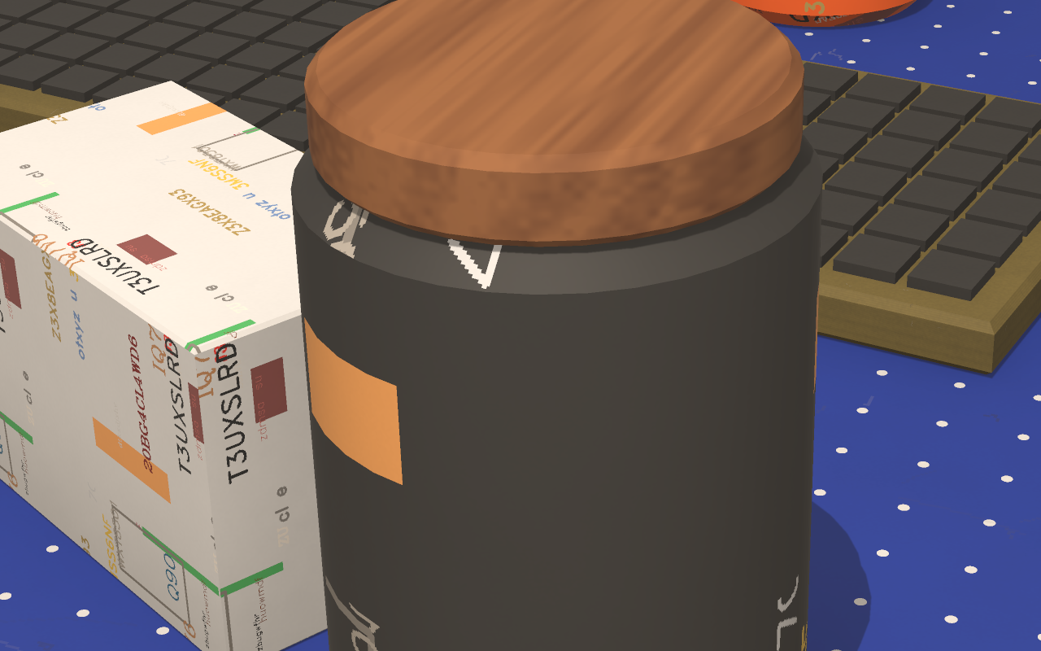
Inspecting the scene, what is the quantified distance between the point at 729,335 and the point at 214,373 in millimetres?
112

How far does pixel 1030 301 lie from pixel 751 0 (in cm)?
21.2

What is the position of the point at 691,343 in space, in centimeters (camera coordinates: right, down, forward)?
(2.6, 0.3, 35.9)

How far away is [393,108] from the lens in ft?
1.187

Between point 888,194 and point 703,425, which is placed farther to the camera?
point 888,194

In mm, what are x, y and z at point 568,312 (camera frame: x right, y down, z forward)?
(7, -2, 351)

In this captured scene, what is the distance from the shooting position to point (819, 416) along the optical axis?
54.2 centimetres

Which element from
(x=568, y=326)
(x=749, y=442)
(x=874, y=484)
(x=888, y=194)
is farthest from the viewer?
(x=888, y=194)

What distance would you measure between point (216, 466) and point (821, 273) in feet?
0.620

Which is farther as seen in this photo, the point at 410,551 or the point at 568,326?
the point at 410,551

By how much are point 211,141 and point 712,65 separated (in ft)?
0.547

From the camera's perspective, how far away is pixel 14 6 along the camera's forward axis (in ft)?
2.432

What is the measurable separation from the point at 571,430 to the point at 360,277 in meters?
0.040

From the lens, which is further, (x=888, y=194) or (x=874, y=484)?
(x=888, y=194)

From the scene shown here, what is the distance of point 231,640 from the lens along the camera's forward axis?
18.06 inches

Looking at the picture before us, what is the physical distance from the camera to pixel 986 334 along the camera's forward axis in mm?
549

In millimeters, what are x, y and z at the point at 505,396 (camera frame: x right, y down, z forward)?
(-2, 11, 359)

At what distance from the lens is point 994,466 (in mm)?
521

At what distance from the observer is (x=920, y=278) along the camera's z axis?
0.563 m

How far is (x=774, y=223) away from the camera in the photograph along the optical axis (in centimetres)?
36.5

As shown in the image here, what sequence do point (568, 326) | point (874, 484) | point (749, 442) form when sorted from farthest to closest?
point (874, 484)
point (749, 442)
point (568, 326)

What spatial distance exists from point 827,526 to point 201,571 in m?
0.134

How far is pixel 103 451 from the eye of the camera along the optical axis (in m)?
0.475
